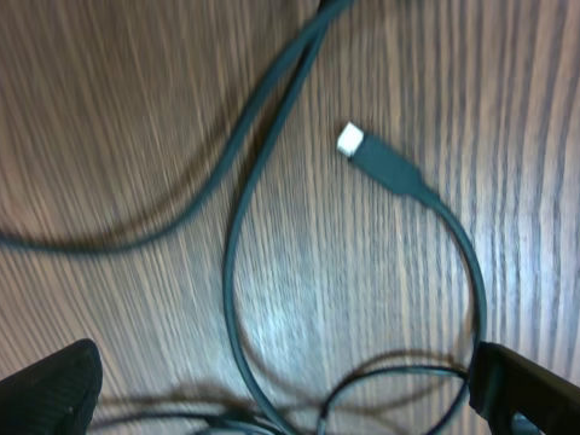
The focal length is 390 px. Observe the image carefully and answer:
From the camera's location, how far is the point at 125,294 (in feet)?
0.485

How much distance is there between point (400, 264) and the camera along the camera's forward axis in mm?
150

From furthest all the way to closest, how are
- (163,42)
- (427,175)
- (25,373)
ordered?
(427,175)
(163,42)
(25,373)

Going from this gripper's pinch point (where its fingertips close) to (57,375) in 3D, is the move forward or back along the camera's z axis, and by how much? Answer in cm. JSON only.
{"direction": "back", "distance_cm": 1.8}

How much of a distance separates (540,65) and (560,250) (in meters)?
0.072

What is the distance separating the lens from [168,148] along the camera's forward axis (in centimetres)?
12.9

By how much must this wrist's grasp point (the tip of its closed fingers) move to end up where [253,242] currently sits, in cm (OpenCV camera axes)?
(-1.4, -2.6, 4.8)

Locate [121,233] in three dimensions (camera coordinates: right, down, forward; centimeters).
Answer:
(-6.0, 0.6, 13.9)

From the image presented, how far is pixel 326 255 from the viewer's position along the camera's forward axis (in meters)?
0.147

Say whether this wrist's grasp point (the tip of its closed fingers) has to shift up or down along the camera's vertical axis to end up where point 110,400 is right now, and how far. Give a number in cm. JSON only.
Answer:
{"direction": "down", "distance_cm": 4.3}

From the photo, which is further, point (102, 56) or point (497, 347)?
point (102, 56)

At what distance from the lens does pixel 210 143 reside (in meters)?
0.129

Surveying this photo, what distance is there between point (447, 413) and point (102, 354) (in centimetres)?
15.5

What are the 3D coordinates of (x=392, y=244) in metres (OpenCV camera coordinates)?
(0.038, 0.010, 0.147)

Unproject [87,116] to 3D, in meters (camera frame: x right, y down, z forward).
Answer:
(-0.064, -0.032, 0.124)

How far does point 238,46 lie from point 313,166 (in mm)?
45

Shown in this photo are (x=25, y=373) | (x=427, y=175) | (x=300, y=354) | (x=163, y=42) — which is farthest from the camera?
(x=300, y=354)

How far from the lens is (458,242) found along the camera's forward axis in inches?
5.82

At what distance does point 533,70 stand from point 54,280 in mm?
182

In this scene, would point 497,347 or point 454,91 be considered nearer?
point 497,347

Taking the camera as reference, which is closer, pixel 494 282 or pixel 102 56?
pixel 102 56

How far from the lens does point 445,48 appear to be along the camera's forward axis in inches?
4.83

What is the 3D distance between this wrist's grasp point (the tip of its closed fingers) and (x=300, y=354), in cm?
7.2

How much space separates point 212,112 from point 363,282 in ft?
0.274

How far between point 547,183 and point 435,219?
0.043 m

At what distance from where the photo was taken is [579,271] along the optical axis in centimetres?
15.7

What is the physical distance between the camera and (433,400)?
0.178 meters
